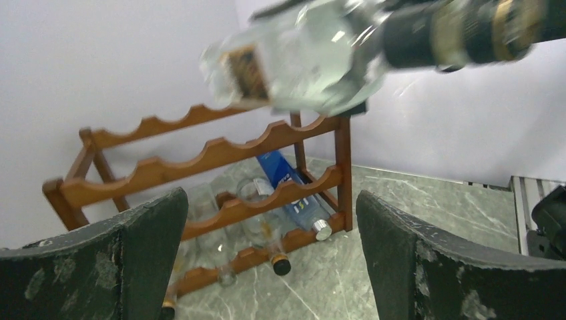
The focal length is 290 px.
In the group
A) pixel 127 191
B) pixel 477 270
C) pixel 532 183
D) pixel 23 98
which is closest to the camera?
pixel 477 270

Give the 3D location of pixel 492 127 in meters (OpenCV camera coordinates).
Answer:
(0.462, -0.076, 0.624)

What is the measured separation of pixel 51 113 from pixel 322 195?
0.54 m

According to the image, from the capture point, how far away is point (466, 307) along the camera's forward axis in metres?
0.06

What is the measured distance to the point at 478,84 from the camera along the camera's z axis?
60.1 centimetres

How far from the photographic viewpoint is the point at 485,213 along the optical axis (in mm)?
570

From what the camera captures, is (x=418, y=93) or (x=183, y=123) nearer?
(x=183, y=123)

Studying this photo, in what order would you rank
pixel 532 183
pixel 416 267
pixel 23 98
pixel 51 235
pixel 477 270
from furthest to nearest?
pixel 532 183 > pixel 51 235 > pixel 23 98 > pixel 416 267 > pixel 477 270

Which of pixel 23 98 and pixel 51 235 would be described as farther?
pixel 51 235

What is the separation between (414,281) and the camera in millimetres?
83

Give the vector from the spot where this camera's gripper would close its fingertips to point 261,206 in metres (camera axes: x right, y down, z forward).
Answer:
(-0.028, 0.056, 0.331)

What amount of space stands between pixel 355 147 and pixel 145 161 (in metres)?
0.59

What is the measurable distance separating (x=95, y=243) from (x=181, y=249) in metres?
0.53

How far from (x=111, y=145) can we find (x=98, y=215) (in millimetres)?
154

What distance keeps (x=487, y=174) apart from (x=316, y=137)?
0.45m

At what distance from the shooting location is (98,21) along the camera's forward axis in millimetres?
534

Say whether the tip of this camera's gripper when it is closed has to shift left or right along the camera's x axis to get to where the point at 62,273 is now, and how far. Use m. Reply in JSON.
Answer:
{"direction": "left", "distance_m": 0.044}

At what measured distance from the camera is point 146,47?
0.62 metres

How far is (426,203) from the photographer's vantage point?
0.62 m

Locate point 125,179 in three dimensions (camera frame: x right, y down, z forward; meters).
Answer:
(-0.209, 0.023, 0.384)

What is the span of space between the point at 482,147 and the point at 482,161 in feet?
0.12

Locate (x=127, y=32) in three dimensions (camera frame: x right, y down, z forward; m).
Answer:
(-0.313, -0.263, 0.580)

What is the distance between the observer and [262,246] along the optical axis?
538mm

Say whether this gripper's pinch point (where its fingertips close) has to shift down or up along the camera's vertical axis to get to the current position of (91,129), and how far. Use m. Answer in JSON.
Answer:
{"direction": "up", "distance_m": 0.081}

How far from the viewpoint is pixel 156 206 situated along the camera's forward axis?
0.376ft

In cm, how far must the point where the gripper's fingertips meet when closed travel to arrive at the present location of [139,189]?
30.5

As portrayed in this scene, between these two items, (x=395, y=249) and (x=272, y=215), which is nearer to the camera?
(x=395, y=249)
